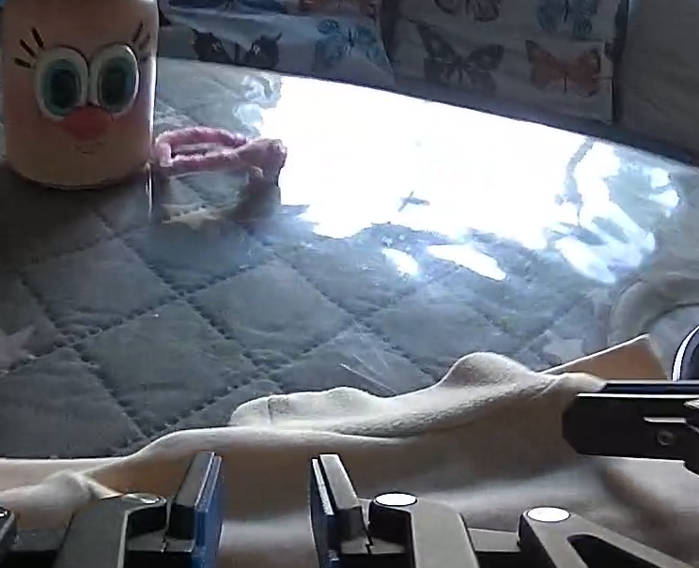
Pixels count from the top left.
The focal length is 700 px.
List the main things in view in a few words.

cartoon-face container, pink strap, cream cloth, quilted cover, butterfly-print fabric, gripper parts

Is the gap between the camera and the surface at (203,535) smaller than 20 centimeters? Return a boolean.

True

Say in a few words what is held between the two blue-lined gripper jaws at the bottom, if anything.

nothing, the jaws are open

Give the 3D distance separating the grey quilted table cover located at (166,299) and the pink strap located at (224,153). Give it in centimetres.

~10.4 centimeters

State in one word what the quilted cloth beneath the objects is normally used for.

covering

